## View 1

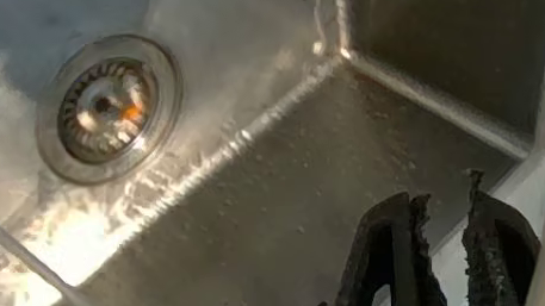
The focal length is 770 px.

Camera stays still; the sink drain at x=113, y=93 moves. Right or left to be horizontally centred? right
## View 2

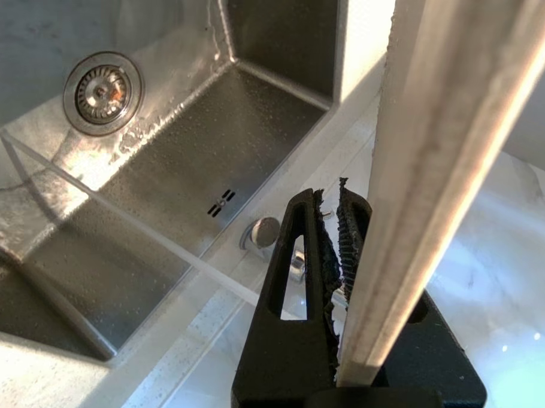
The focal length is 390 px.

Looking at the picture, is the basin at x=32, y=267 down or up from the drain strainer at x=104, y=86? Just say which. down
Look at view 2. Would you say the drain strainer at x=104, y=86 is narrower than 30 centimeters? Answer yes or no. yes
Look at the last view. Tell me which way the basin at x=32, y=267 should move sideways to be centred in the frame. right
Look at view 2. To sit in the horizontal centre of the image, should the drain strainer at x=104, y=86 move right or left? right
